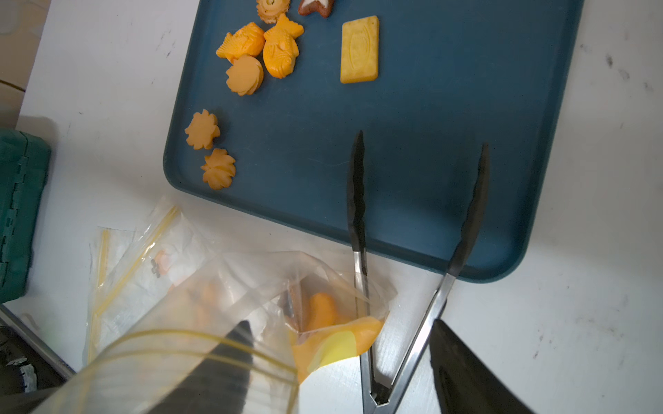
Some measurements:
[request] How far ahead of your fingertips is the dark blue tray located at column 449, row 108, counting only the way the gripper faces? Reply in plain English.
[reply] The dark blue tray is 15.2 cm ahead.
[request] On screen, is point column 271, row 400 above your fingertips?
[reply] No.
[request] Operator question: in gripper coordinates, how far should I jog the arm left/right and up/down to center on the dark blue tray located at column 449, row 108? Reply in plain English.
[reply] Move 9.6 cm to the right and 6.7 cm up.
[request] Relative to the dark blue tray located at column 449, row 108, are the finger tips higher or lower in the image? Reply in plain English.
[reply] In the image, the finger tips appear lower than the dark blue tray located at column 449, row 108.
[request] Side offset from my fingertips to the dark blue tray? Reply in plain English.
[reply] Around 9.6 cm to the right.
